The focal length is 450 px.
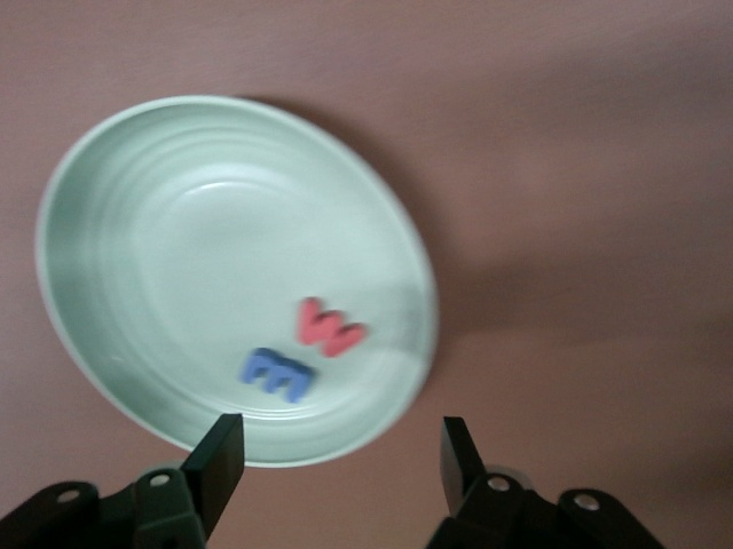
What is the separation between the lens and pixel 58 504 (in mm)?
98

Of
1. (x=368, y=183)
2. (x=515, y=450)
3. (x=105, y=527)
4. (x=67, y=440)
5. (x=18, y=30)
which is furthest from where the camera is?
(x=67, y=440)

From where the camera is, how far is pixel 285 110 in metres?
0.204

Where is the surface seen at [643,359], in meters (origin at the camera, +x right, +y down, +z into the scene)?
(0.143, 0.042, 0.230)

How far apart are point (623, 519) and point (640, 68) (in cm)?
17.1

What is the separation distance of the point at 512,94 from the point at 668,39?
6.1cm

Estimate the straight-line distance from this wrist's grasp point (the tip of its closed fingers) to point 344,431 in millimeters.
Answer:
85

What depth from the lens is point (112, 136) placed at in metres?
0.194

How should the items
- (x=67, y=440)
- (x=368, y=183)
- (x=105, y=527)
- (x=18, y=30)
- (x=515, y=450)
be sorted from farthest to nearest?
1. (x=67, y=440)
2. (x=515, y=450)
3. (x=18, y=30)
4. (x=368, y=183)
5. (x=105, y=527)

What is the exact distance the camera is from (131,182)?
0.721 ft

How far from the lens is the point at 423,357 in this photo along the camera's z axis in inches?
8.27

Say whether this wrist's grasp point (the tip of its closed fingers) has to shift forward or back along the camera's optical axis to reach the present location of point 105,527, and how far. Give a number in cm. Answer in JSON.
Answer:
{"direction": "back", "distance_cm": 6.4}

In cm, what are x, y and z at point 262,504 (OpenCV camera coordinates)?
(-7.6, 15.9, 31.1)

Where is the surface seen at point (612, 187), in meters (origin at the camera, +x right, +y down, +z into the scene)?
(0.109, -0.042, 0.199)

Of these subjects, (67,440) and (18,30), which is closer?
(18,30)

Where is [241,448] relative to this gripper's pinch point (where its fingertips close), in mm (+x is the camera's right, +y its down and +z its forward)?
(-35, -3, -11)

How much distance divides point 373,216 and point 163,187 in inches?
4.20

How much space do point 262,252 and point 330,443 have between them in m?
0.112

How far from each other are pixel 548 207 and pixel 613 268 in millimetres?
45

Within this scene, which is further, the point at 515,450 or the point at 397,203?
the point at 515,450

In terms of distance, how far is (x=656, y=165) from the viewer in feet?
0.632

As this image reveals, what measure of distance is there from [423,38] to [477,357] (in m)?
0.159

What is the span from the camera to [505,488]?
0.108m

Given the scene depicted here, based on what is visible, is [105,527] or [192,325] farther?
[192,325]

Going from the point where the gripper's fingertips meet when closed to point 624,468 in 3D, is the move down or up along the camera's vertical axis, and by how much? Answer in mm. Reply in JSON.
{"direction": "down", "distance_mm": 49}

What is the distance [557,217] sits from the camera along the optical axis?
0.207m

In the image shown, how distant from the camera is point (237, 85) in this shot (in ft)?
0.662
